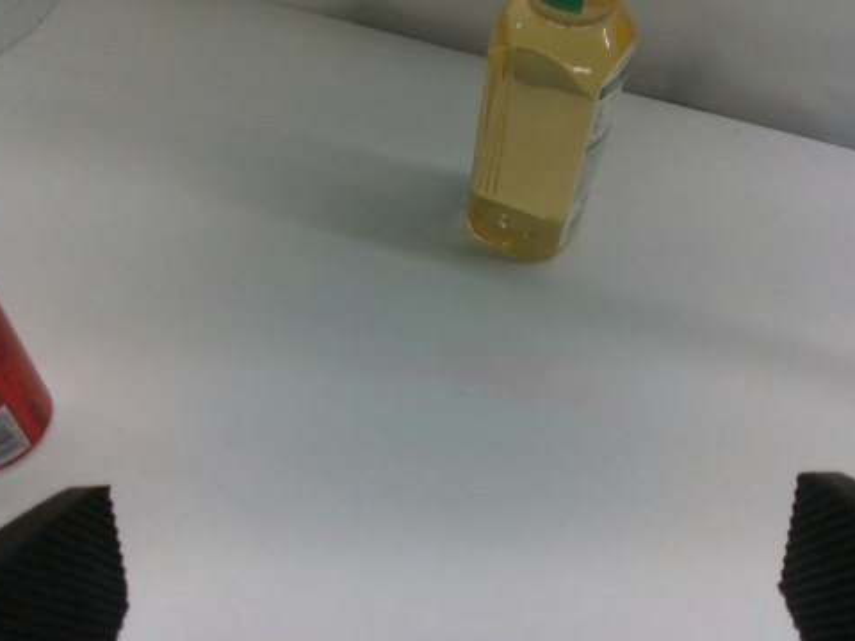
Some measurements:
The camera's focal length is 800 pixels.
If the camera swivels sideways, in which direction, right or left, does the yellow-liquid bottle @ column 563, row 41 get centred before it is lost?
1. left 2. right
2
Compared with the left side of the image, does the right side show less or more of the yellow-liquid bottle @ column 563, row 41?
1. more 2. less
1
